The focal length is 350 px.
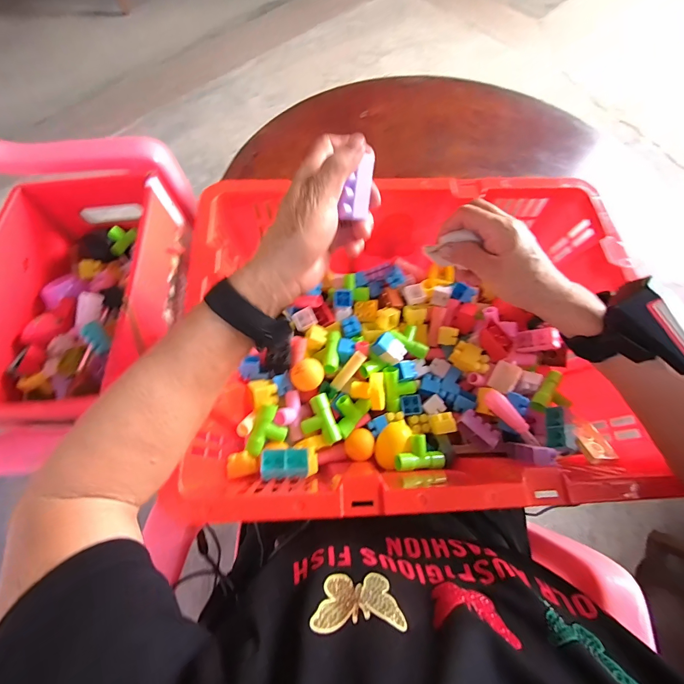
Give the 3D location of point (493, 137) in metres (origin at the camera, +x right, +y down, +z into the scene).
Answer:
(0.290, -0.397, 0.661)

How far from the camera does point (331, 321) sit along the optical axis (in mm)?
487

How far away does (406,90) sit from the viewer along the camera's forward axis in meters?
0.694

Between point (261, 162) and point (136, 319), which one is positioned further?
point (261, 162)

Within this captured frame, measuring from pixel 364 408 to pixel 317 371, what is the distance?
0.248 feet

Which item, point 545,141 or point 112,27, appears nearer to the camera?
point 545,141

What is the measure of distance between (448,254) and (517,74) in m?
1.625

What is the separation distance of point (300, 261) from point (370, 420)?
0.879 feet

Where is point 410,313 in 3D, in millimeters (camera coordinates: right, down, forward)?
(95, -43, 492)

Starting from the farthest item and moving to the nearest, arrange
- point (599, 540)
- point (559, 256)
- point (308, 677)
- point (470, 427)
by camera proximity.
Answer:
point (599, 540)
point (559, 256)
point (470, 427)
point (308, 677)

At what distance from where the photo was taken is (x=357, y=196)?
26.5cm

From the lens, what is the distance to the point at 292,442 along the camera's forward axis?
42.2 centimetres

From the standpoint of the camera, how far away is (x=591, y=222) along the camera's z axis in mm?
417

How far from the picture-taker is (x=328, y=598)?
0.238m

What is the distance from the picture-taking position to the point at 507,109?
2.310 feet

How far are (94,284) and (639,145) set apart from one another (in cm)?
181.6

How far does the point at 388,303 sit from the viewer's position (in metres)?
0.489

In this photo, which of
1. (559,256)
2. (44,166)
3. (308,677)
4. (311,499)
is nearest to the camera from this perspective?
(308,677)

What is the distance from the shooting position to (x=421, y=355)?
47.3 cm

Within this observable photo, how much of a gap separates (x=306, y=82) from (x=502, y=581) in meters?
1.692

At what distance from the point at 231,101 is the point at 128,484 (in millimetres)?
1592

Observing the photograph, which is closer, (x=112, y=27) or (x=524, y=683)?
(x=524, y=683)

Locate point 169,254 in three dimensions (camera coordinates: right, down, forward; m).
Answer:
(-0.268, -0.138, 0.532)
